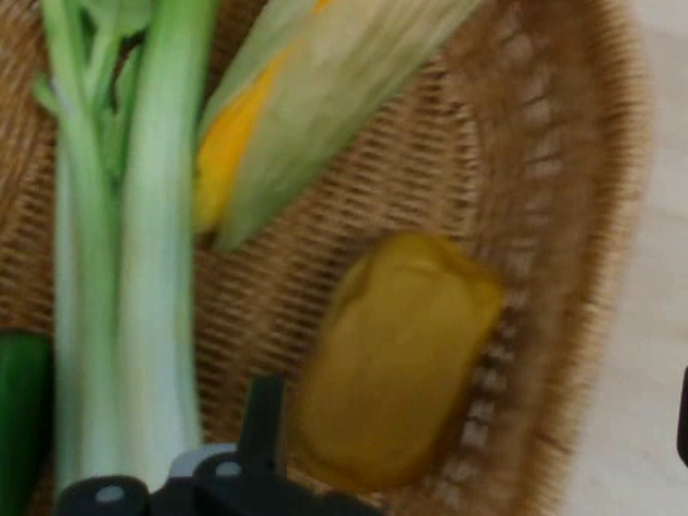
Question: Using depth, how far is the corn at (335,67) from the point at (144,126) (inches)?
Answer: 2.9 in

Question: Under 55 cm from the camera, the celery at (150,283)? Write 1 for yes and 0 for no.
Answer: 1

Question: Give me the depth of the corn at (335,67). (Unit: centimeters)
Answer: 28.5 cm

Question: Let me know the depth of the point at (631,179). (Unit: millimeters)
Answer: 279 mm

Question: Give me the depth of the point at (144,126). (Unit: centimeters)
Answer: 31.5 cm

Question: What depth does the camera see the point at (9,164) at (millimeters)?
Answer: 358 mm

